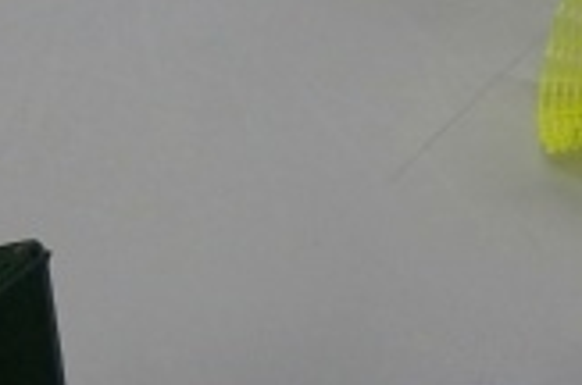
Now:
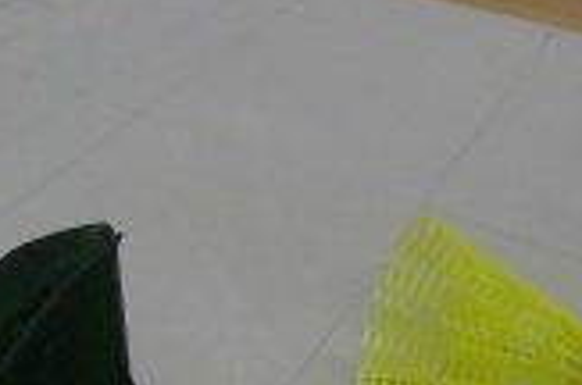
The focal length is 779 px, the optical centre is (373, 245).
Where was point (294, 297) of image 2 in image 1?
[478, 41]
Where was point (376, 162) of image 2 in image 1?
out of view
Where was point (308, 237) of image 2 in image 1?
[487, 5]
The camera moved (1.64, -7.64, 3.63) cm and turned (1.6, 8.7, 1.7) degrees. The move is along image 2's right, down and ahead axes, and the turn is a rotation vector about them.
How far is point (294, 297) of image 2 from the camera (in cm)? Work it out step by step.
Match in image 1: (478, 41)
Lens distortion: small
Without the rotation = (478, 41) rotated by (-1.6, -8.7, -1.7) degrees = (353, 64)
Parallax in y = 64 - 297 = -233 px
Pixels from centre = 64 - 245 = -181 px
Depth = (focal length × move down - pixels from centre × move ahead) / parallax = (779 × (-7.64) - (-181) × 3.63) / (-233) = (-5951.56 - (-657.03)) / (-233) = -5294.53 / (-233) = 22.7 cm
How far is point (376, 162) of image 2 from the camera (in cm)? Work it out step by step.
Match in image 1: out of view, so can't triangulate
Depth by eye ≈ 27.6 cm
